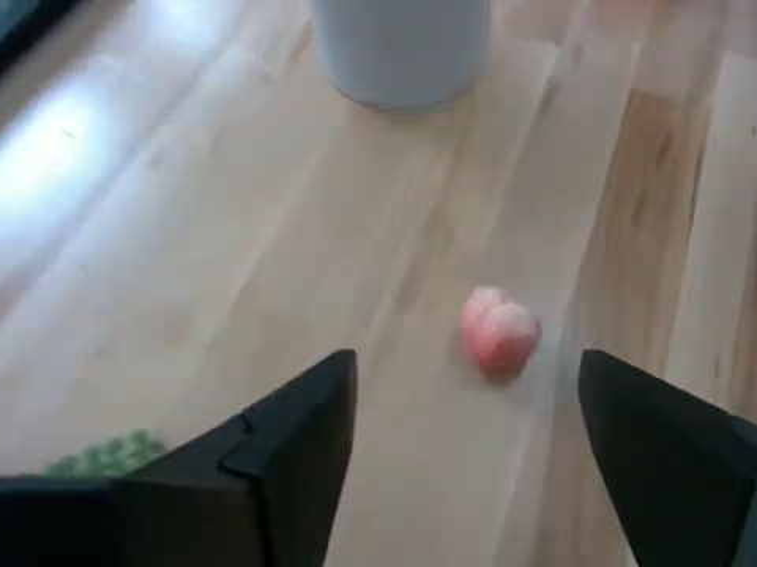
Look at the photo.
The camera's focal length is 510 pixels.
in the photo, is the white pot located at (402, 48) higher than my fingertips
Yes
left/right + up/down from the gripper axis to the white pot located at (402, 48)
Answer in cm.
Left 2.4 cm / up 8.0 cm
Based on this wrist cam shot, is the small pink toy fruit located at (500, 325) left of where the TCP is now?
No
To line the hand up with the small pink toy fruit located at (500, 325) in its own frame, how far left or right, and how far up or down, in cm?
Right 1.5 cm / down 2.1 cm
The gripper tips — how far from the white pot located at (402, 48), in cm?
About 18.2 cm
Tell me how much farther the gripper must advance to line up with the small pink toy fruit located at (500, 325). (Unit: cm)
About 7.4 cm
